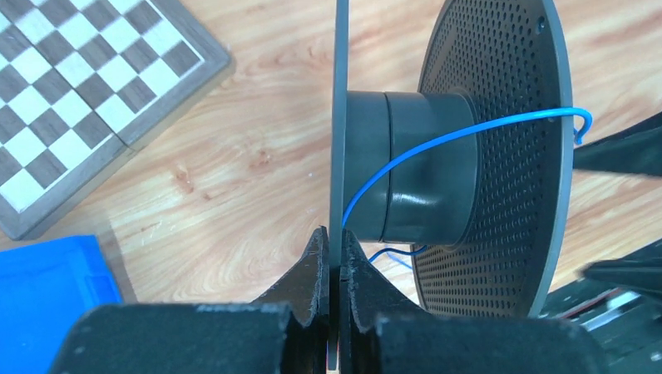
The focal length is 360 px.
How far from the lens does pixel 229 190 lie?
15.82 inches

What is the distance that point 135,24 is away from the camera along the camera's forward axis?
15.34 inches

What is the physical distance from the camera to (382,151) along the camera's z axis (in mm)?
164

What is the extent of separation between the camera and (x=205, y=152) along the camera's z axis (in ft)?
1.33

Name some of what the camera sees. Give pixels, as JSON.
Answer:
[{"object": "cable", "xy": [446, 138]}]

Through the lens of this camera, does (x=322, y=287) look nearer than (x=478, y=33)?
Yes

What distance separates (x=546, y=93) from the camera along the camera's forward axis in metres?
0.11

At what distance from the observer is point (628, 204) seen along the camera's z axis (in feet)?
1.41

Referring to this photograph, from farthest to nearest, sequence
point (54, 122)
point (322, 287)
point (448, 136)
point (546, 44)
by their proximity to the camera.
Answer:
point (54, 122), point (448, 136), point (546, 44), point (322, 287)

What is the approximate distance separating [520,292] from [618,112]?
0.46 m

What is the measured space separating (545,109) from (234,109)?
355 mm

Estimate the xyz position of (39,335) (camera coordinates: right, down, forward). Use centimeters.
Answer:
(-30.1, 15.4, 37.1)

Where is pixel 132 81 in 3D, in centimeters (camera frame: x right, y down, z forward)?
(-20.8, -11.1, 38.2)

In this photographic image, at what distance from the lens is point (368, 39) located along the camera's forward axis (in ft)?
1.41

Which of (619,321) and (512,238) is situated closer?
(512,238)

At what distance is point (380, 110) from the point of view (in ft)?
0.56

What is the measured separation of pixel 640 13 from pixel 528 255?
21.17 inches

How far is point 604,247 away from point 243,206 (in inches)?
16.98
